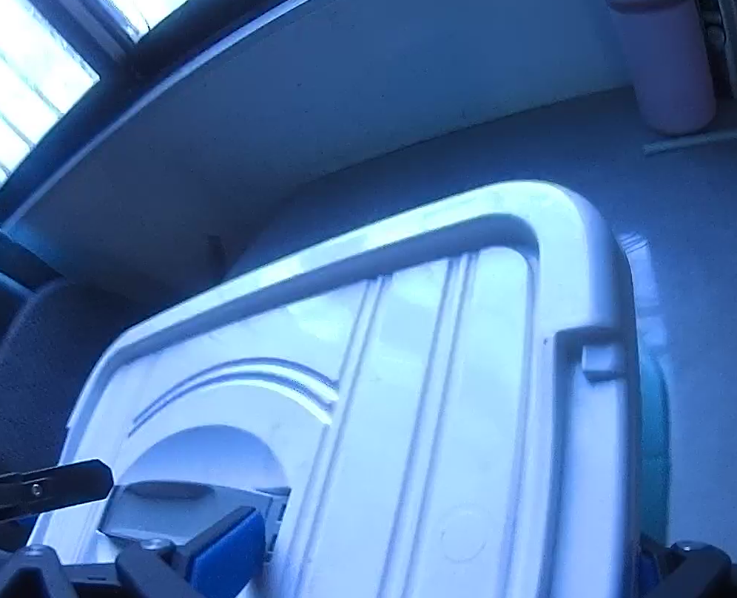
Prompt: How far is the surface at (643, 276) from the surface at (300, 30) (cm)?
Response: 45.9 centimetres

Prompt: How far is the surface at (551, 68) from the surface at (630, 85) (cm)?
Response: 9.2 centimetres

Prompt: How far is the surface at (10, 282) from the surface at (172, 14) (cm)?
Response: 59.5 centimetres

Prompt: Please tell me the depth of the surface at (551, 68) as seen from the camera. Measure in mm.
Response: 556 millimetres, roughly.

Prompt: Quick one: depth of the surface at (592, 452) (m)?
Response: Around 0.098 metres.

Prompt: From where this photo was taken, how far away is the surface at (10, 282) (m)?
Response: 0.930 metres or so.

